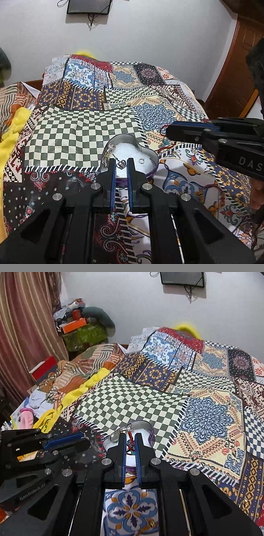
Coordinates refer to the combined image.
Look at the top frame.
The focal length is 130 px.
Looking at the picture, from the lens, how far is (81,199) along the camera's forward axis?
0.064 m

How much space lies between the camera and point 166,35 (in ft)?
3.554

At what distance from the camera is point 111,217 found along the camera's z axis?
0.494 feet

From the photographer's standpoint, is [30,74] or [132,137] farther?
[30,74]

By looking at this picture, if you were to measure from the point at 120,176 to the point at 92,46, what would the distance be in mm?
1305

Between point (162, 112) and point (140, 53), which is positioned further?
point (140, 53)

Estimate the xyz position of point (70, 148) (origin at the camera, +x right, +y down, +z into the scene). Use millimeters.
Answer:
(-119, 33, 221)

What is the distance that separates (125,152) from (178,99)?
1.544 feet

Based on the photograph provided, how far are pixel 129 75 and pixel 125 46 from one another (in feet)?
2.457

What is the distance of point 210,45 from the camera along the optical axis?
1228mm

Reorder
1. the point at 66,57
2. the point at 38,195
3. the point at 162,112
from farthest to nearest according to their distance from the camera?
1. the point at 66,57
2. the point at 162,112
3. the point at 38,195

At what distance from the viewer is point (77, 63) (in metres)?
0.437

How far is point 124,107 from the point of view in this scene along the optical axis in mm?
376

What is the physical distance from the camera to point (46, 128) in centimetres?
22.5

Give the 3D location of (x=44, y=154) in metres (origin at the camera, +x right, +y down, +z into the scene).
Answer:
(-0.168, 0.044, 0.195)

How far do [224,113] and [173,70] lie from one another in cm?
102.4

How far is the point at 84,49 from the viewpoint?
39.57 inches
